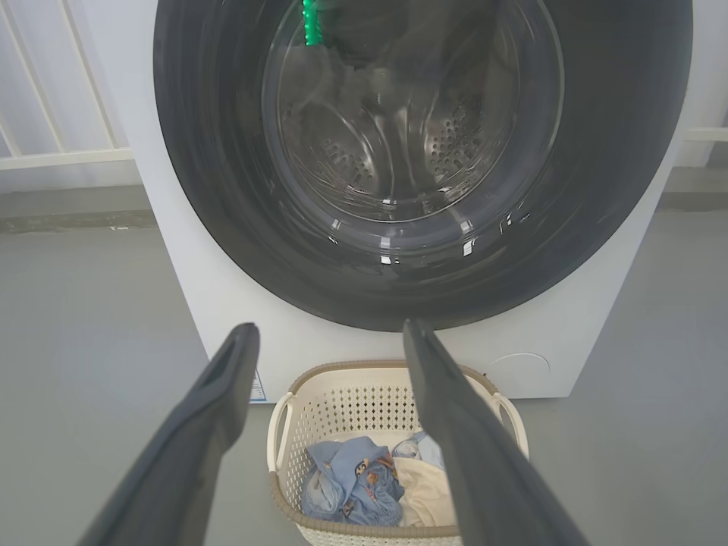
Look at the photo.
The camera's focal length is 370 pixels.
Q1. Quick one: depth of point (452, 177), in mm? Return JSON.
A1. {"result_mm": 457}

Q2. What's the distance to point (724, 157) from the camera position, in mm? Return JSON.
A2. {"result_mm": 1316}

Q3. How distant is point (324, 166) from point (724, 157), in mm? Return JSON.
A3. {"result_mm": 1584}

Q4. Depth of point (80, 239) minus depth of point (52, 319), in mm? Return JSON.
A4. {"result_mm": 316}

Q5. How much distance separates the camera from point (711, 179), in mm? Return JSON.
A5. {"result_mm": 1249}

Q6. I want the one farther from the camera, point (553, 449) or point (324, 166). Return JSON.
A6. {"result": "point (553, 449)"}

